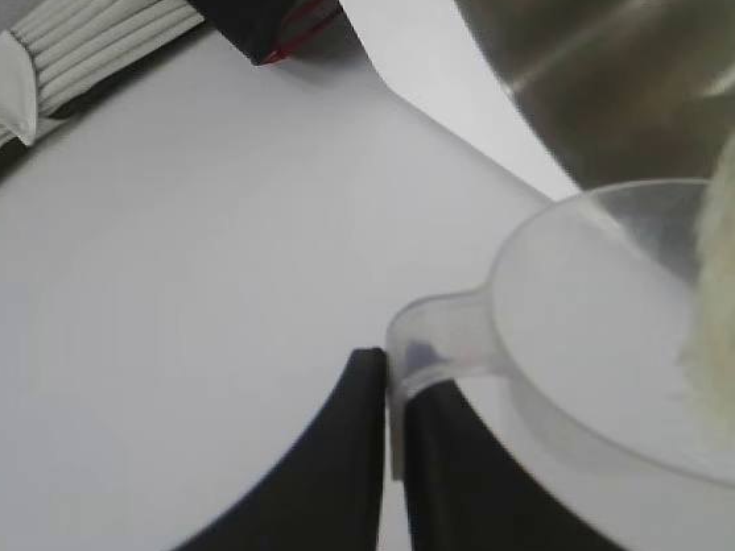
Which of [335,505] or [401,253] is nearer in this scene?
[335,505]

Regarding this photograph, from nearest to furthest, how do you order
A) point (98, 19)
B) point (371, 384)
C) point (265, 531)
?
point (265, 531), point (371, 384), point (98, 19)

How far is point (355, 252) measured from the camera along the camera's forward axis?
0.56 m

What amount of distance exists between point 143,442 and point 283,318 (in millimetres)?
141

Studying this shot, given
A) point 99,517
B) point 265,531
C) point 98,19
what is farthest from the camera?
point 98,19

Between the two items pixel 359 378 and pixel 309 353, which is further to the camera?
pixel 309 353

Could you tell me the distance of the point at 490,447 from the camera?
9.0 centimetres

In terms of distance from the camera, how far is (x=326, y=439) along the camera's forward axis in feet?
0.30

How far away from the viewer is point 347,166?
1.977 ft

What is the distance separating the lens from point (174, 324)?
1.910 ft

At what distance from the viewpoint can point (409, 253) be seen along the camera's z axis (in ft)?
1.79

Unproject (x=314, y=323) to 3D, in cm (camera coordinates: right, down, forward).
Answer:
(-4.2, 3.8, 54.5)

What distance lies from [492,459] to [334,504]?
0.073ft

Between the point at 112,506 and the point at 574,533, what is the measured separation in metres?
0.52

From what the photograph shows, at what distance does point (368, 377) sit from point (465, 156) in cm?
48.1

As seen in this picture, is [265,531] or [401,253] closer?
[265,531]

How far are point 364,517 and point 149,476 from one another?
49.6 centimetres

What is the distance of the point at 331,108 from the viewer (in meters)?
0.64

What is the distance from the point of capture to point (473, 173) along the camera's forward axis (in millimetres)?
557

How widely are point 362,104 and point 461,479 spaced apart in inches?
22.68

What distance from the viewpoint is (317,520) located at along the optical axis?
0.235ft

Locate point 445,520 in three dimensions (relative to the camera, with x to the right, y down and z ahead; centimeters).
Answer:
(0.8, 2.6, 7.3)

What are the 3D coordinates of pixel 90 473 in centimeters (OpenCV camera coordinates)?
(-21.1, 15.1, 54.0)
